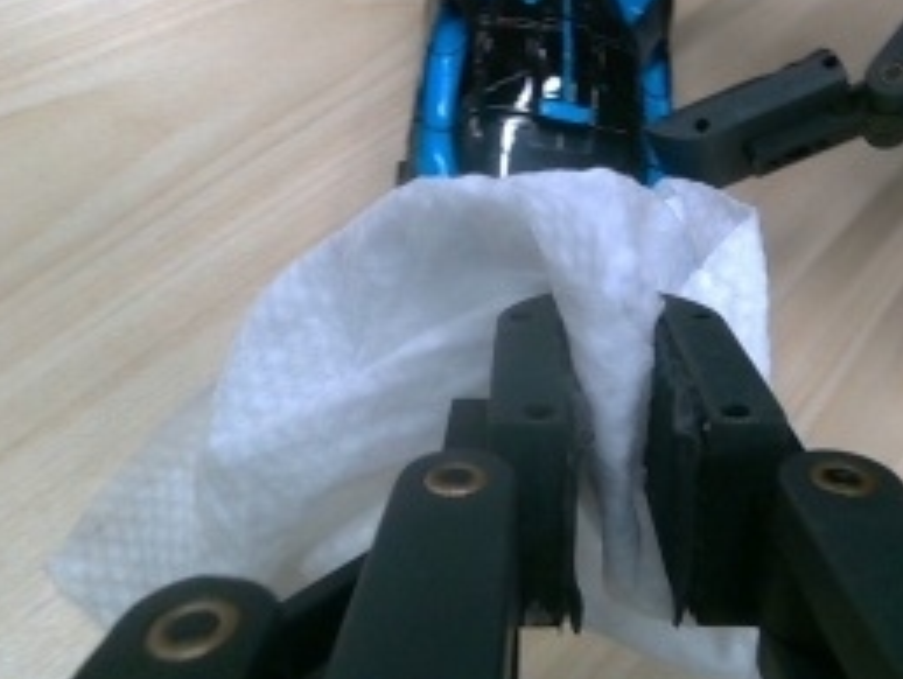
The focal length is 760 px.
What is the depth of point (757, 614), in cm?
7.5
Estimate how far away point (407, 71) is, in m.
0.206
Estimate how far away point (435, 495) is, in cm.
6.3
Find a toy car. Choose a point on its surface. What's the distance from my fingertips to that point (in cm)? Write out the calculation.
Where the fingertips would meet: at (593, 362), depth ~ 11.4 cm
Toy car: at (547, 75), depth ~ 16.9 cm
Ahead = object depth - fingertip depth = 16.9 - 11.4 = 5.5 cm
Right of the fingertips ~ -0.5 cm
Down from the fingertips ~ -6.0 cm
Distance = sqrt(ahead**2 + right**2 + down**2) = sqrt(5.5**2 + (-0.5)**2 + (-6.0)**2) = 8.2 cm
